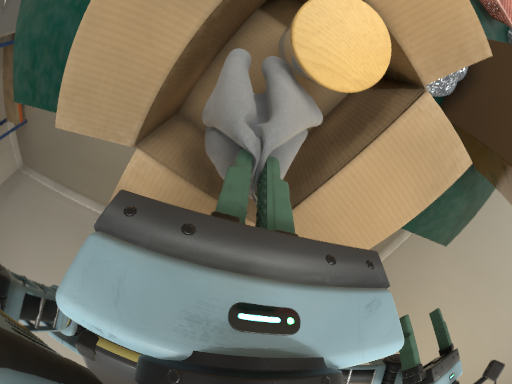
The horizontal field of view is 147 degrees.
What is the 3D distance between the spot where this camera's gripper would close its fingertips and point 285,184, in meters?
0.040

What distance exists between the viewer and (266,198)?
10.6 centimetres

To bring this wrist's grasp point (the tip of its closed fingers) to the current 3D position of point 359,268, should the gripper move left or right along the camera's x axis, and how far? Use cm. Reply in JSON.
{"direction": "right", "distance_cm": 4.0}

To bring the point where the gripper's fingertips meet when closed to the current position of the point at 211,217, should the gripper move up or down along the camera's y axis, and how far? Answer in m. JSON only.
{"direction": "down", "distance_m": 0.030}

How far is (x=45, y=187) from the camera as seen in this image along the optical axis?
132.2 cm

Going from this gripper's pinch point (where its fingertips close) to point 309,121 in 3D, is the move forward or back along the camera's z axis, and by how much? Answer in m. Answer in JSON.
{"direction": "forward", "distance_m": 0.032}

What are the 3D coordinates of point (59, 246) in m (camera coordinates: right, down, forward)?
(-1.679, 0.466, 1.065)

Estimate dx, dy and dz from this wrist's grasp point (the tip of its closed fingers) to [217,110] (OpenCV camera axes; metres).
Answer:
(-0.033, -0.048, 0.006)

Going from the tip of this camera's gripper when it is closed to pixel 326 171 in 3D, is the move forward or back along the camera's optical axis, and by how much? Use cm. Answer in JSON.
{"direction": "forward", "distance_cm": 10.2}

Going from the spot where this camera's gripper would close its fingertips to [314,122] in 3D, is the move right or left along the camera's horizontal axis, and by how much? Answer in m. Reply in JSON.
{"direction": "right", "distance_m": 0.064}

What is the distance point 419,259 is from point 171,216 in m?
2.080

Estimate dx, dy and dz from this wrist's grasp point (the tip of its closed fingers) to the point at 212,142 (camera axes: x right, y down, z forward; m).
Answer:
(-0.053, -0.039, 0.082)

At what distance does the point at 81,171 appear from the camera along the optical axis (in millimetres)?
1337

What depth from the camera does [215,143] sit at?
0.222m

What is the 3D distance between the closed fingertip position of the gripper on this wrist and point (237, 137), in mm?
30

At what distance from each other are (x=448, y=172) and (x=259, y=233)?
10.32 inches

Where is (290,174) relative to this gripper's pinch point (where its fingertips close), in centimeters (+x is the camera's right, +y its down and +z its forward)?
(5.8, -0.8, 18.2)

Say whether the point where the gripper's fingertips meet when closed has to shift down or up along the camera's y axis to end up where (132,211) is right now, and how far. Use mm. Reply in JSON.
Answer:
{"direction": "down", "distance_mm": 28}

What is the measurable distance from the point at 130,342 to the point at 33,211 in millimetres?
2435

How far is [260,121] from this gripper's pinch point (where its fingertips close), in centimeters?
4.3
